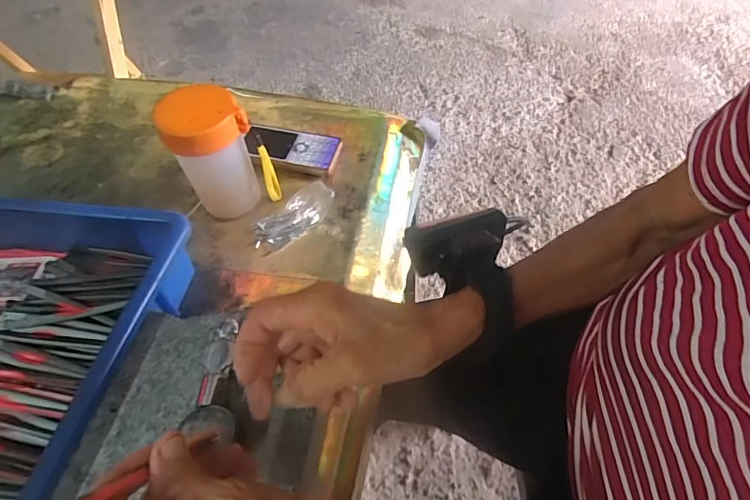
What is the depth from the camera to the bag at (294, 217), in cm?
49.3
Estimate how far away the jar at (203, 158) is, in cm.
45.2
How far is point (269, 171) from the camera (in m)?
0.474
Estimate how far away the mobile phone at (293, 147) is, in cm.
54.9
